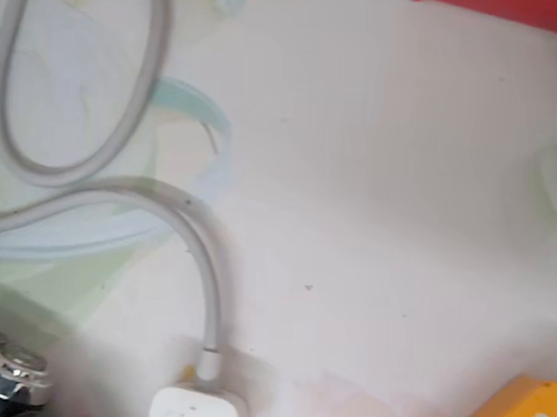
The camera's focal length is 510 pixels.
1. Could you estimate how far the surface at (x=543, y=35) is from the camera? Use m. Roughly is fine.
0.26m, roughly.
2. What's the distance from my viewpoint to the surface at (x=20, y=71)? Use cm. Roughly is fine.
Around 29cm.
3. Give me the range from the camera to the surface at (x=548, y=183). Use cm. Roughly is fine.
That's 25cm.
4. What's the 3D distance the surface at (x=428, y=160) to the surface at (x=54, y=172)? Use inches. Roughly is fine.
About 8in.
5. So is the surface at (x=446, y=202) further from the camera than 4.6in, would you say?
yep
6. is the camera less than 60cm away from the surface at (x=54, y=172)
yep
